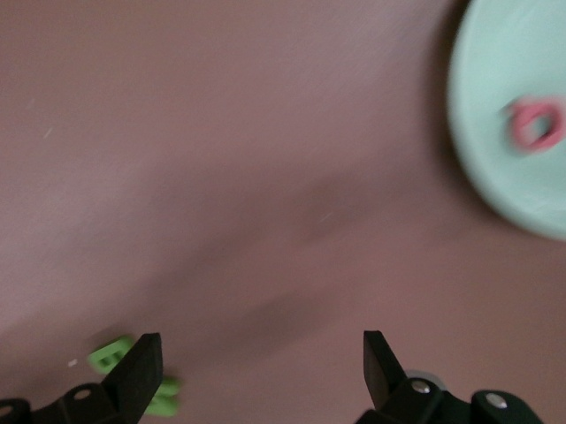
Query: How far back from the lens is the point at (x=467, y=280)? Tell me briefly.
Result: That's 24.8 cm.
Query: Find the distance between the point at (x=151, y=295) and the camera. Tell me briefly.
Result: Roughly 25.5 cm from the viewpoint.
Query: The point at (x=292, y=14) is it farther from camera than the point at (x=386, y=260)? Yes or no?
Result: no
